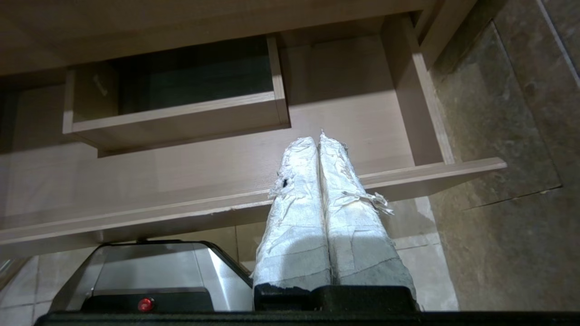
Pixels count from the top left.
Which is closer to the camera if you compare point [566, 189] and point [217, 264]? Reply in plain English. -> Point [566, 189] is in front.
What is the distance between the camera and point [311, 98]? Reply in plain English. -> Roughly 66.7 cm.
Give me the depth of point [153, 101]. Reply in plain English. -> That's 72.0 cm.
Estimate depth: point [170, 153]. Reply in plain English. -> Maybe 65.2 cm.
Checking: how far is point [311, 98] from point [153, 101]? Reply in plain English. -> Looks like 39.4 cm.
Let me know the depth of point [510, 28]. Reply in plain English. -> About 45.4 cm.
